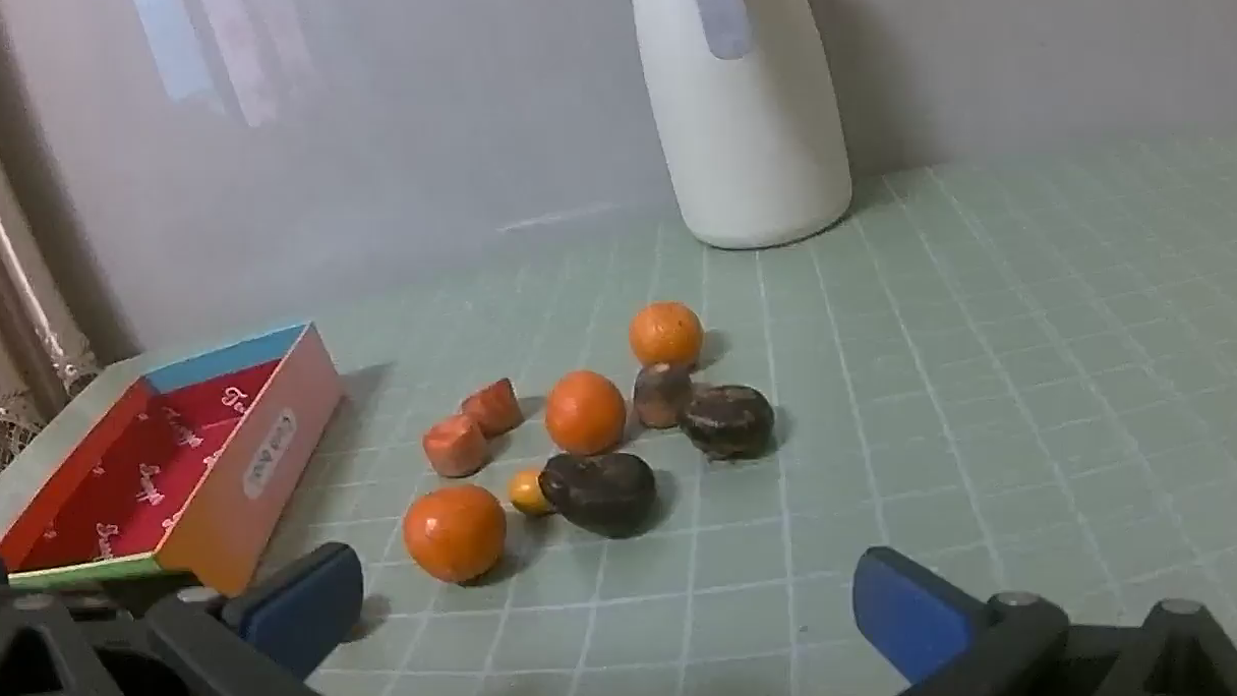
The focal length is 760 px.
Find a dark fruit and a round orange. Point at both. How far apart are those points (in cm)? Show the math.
Dark fruit: at (608, 491), depth: about 29.0 cm
Round orange: at (456, 524), depth: about 28.6 cm
Offset in the image plane: about 6.1 cm
Depth offset = 29.0 - 28.6 = 0.4 cm
Straight-line distance = sqrt(offset in the image plane^2 + depth offset^2) = sqrt(6.1^2 + 0.4^2) = 6.1 cm
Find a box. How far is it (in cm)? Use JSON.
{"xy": [196, 497], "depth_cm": 31.9}
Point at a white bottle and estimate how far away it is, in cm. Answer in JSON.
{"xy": [739, 82], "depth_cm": 44.1}
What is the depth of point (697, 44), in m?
0.435
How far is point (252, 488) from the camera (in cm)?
36.6
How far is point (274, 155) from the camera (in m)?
0.655
